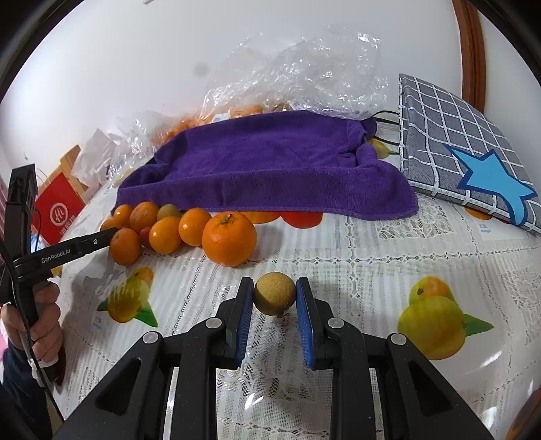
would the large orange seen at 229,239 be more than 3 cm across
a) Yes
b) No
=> a
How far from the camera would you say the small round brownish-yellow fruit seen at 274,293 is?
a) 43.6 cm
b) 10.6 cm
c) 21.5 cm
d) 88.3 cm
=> b
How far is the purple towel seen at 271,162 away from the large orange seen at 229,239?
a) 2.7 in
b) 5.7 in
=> b
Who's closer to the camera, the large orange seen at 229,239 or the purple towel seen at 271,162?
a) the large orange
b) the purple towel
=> a
